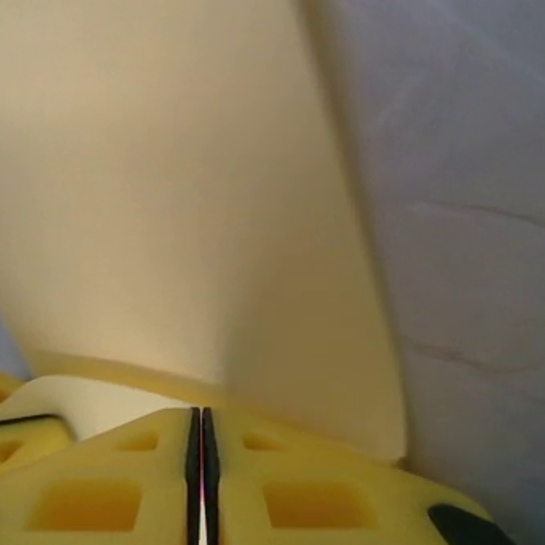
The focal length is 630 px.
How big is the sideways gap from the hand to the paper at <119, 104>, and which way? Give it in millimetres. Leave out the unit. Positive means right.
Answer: -11
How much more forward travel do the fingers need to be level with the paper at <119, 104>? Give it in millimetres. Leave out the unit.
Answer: 13
